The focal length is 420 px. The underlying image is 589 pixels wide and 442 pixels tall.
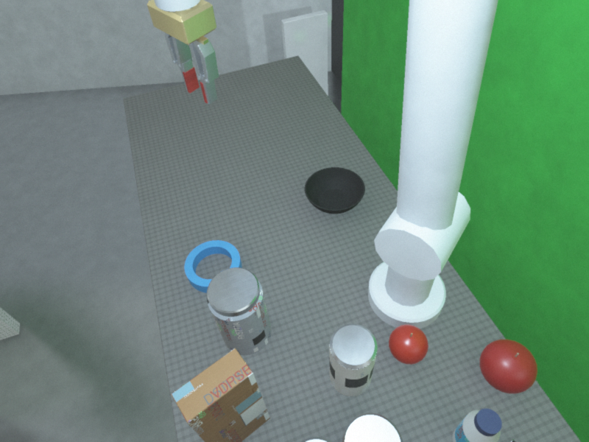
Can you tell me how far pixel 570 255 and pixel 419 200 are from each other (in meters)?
0.38

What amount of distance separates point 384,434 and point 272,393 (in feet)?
0.60

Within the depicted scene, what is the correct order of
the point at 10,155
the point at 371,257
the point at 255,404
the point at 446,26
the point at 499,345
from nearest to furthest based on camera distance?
the point at 446,26 → the point at 255,404 → the point at 499,345 → the point at 371,257 → the point at 10,155

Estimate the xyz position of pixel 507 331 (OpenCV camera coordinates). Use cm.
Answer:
(48.9, 25.3, 97.1)

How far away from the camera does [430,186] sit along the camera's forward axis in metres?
0.51

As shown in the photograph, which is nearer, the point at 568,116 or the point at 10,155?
the point at 568,116

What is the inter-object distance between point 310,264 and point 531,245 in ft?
1.39

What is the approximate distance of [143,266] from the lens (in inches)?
73.59

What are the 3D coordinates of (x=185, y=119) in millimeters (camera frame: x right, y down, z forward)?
(-296, -276, 1154)

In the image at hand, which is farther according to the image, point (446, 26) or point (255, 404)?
point (255, 404)

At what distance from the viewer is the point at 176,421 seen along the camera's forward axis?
2.143 feet

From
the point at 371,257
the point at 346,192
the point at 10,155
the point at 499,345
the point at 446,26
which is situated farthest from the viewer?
the point at 10,155

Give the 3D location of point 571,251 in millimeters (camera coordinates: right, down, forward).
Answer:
(472, 52, 720)

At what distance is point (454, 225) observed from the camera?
1.907 ft

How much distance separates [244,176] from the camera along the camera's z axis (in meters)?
0.99

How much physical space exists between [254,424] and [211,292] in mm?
202

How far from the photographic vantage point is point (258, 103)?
118.1 cm

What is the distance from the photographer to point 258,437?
63.2 cm

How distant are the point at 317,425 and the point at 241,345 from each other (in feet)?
0.55

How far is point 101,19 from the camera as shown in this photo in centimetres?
249.6

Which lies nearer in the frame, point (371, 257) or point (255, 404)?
point (255, 404)

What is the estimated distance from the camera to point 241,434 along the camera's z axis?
1.997 feet

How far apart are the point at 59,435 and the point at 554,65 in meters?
1.73
